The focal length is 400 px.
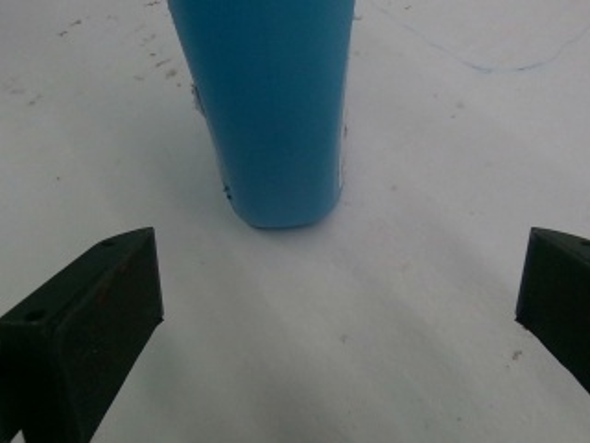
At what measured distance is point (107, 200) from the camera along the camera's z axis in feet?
0.553

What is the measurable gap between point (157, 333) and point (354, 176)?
0.098 metres

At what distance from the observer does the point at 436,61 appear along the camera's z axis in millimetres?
200

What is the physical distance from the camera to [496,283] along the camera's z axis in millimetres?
143

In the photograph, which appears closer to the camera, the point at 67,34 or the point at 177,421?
the point at 177,421

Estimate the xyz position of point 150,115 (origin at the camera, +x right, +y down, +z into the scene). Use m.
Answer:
(-0.069, -0.050, 0.191)

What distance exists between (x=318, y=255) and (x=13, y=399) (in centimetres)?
10.6

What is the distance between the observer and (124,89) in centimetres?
20.0

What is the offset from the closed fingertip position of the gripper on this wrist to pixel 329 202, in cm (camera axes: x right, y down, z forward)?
(0.2, -1.3, 3.5)

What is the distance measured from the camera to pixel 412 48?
206mm

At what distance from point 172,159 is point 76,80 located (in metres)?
0.078

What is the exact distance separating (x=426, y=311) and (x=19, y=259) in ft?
0.509

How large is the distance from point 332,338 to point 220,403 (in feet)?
0.137

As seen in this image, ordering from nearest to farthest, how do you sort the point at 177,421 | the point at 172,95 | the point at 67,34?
the point at 177,421, the point at 172,95, the point at 67,34

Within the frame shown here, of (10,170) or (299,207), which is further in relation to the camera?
(10,170)

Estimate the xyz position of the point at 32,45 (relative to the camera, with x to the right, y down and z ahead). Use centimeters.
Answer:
(-14.4, -9.7, 22.1)

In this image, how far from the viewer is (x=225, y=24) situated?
0.274ft

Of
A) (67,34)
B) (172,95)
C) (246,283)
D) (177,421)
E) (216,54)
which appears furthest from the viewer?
(67,34)

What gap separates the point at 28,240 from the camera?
161mm

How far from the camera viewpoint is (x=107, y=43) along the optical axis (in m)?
0.218

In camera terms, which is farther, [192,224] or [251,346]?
[192,224]

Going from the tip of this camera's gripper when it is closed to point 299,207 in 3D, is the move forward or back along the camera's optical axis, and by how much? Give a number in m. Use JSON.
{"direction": "forward", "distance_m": 0.028}

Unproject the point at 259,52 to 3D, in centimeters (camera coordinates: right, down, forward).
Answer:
(-0.8, -3.7, 8.8)

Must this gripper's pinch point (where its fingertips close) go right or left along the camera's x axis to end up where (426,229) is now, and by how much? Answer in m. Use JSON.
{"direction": "right", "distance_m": 0.041}

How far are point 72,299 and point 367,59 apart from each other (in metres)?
0.183

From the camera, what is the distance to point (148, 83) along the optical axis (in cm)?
20.1

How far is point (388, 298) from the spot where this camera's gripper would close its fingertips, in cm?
4.3
